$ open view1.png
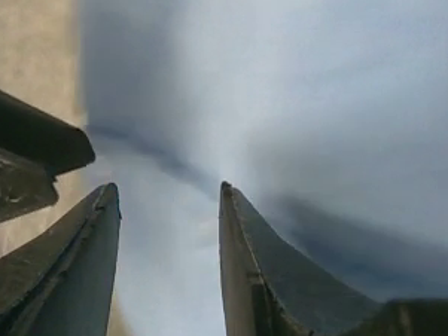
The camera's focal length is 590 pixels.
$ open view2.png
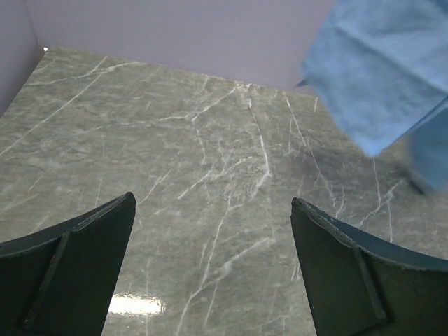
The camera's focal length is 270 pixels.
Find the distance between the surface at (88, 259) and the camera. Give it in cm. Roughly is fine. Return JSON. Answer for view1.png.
{"answer_cm": 11}
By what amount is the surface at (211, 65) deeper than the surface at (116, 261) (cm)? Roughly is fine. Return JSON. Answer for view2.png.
{"answer_cm": 50}
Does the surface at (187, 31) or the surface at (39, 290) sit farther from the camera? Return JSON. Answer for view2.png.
{"answer": "surface at (187, 31)"}
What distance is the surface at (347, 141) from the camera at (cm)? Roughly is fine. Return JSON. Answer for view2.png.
{"answer_cm": 62}
